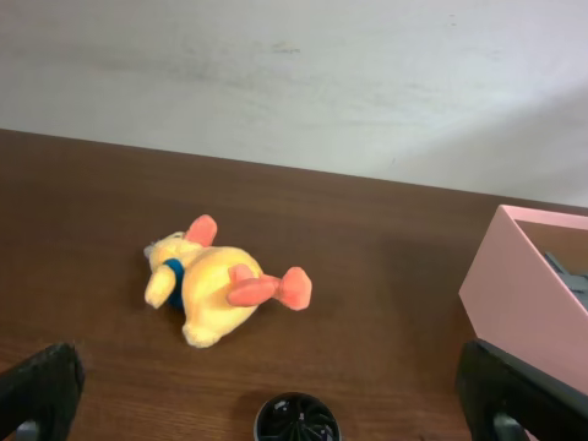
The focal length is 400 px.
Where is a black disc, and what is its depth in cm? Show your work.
Location: (297, 418)
Opposite edges: (257, 416), (333, 416)
Span in pixels = 333 − 257 = 76 px
Physical span ≈ 4.7 cm
Depth = focal length × physical span ÷ span in pixels = 400 × 4.7 ÷ 76 = 24.7 cm
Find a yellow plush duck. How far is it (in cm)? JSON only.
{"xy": [210, 279], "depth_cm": 29.9}
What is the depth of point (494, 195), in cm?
61.8
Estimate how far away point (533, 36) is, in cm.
50.8
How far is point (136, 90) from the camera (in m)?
0.60
